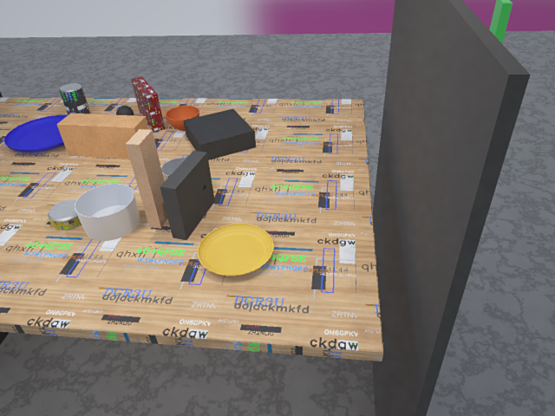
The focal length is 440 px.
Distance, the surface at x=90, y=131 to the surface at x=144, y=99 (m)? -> 0.211
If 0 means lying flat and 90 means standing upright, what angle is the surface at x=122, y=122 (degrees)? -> 1
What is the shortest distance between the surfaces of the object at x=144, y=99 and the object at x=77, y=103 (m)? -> 0.174
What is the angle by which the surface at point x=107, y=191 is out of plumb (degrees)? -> 1
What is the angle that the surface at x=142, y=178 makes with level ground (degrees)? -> 90
